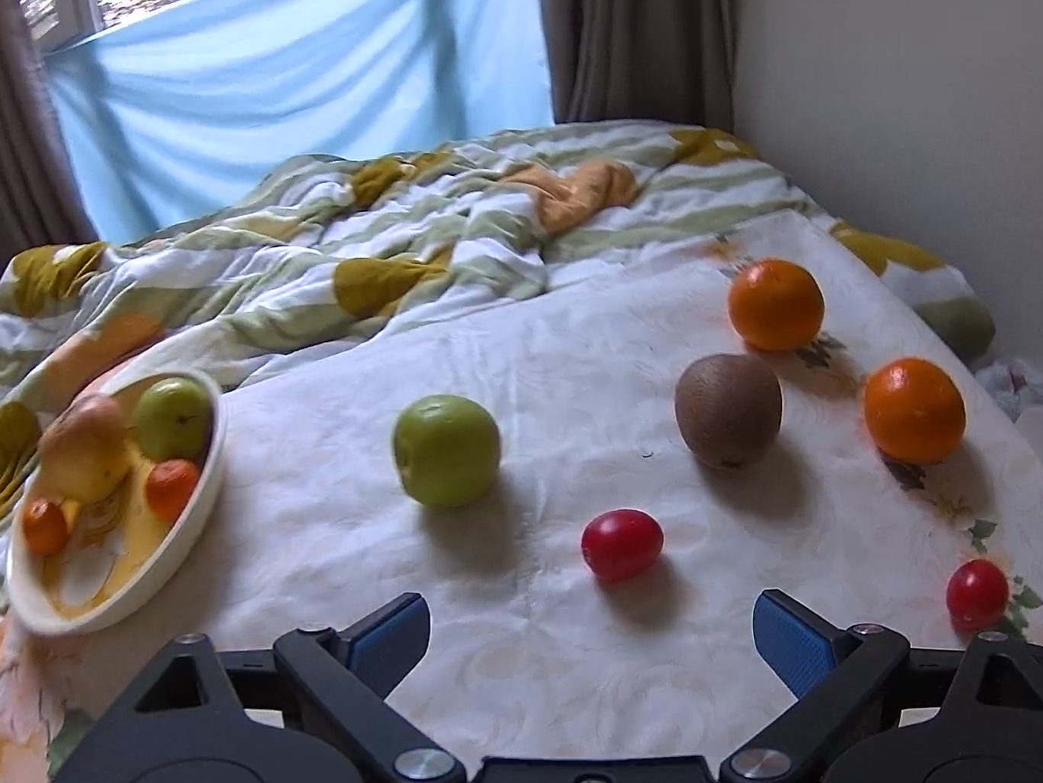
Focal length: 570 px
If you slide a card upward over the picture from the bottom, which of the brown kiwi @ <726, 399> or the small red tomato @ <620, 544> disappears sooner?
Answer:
The small red tomato.
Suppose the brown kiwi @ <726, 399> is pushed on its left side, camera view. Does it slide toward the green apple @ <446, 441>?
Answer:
No.
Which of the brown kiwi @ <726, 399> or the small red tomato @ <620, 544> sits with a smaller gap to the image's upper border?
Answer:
The brown kiwi.
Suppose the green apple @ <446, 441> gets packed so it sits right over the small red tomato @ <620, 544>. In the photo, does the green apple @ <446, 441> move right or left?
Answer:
Right.
